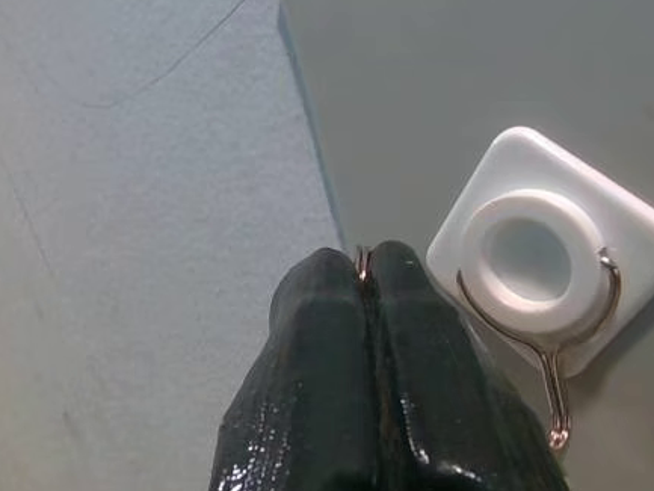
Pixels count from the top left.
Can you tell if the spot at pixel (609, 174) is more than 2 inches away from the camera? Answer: Yes
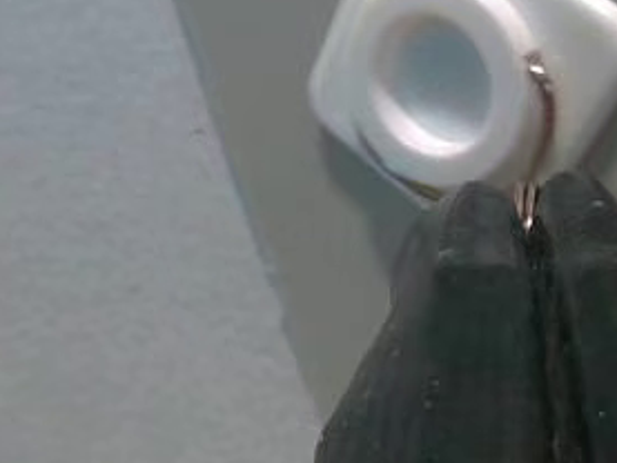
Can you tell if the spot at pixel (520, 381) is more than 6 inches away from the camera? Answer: No
